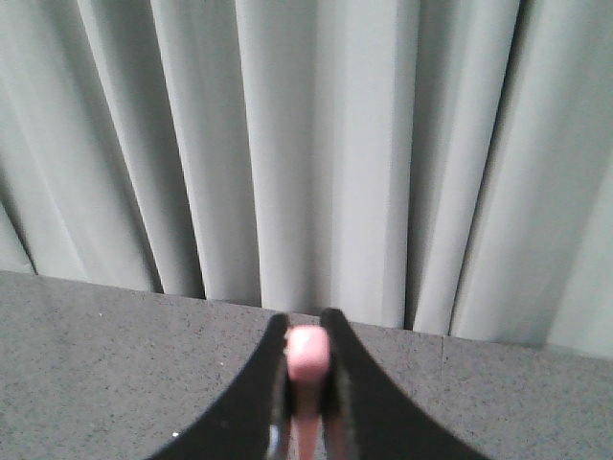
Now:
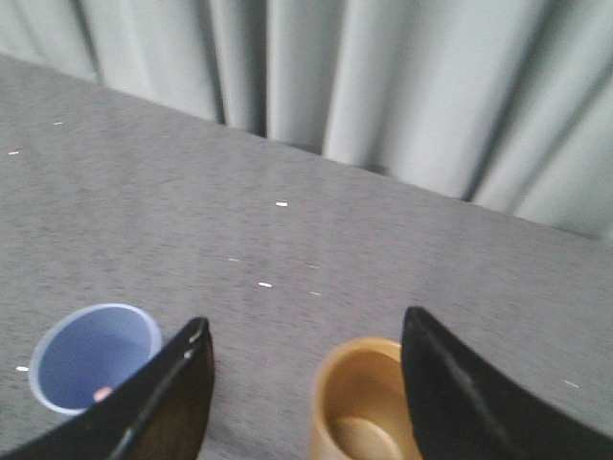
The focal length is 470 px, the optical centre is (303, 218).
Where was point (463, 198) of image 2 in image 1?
[399, 327]
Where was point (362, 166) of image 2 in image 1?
[301, 311]
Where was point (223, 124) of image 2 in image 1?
[159, 293]
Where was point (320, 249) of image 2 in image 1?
hidden
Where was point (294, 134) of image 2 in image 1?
[231, 292]
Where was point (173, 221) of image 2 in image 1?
[106, 403]
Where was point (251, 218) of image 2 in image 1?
[190, 385]
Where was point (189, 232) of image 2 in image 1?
[123, 412]
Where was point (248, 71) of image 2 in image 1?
[178, 239]
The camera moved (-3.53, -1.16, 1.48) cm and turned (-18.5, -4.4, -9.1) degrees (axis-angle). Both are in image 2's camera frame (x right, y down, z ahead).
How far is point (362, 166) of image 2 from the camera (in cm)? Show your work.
Same point in image 1: (301, 311)
Lens distortion: small
Corrected for the turn = (301, 311) rotated by (18.5, 4.4, 9.1) degrees = (335, 160)
Parallax in x = 335 − 362 = -27 px
Pixels from centre = 335 − 303 = 32 px
Depth = (focal length × move right − pixels from centre × move ahead) / parallax = (470 × (-3.53) − 32 × 1.48) / (-27) = (-1659.1 − 47.36) / (-27) = -1706.46 / (-27) = 63.2 cm
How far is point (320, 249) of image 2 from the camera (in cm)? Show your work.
Same point in image 1: hidden, so can't triangulate
Depth by eye ≈ 51.3 cm
